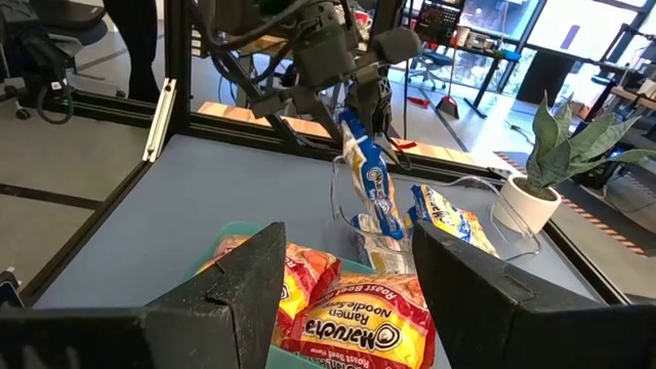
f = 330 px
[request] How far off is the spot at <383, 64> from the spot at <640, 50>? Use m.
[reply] 4.6
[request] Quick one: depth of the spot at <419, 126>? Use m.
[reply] 3.4
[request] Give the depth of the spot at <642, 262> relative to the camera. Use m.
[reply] 2.2
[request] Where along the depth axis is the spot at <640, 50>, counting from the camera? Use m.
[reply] 3.4
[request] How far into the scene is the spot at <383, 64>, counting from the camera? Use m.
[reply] 0.3
